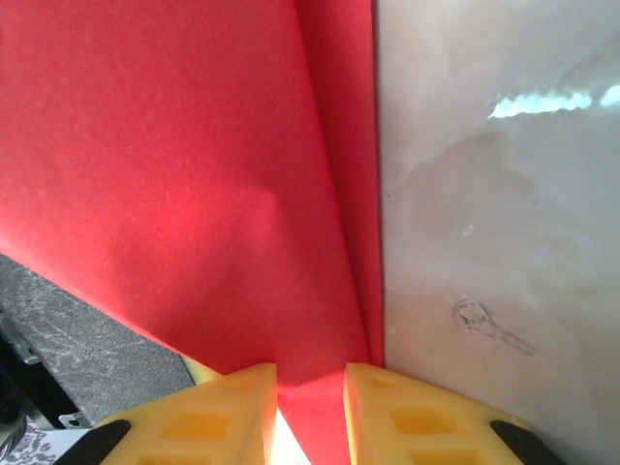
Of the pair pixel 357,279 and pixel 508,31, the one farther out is pixel 357,279.
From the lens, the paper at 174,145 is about 0.068 m away.
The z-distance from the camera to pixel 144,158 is 0.068 m.
